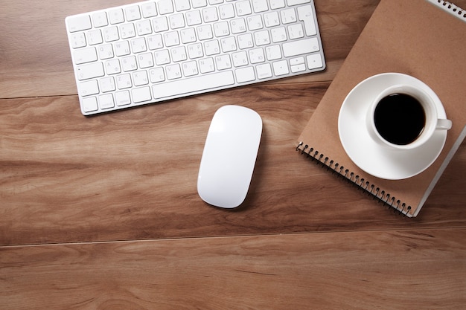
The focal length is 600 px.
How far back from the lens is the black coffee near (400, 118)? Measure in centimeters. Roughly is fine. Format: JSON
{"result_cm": 63}
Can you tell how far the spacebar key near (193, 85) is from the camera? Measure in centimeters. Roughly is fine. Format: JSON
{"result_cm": 68}
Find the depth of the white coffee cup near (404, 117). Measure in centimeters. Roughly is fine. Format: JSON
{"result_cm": 63}
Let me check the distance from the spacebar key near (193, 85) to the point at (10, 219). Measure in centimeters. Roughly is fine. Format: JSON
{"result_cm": 26}
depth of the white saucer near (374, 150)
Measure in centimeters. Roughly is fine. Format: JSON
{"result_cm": 65}
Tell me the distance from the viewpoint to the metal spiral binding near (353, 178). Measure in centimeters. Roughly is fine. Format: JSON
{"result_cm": 67}
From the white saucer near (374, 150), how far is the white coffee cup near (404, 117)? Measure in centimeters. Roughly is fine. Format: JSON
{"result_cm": 5}
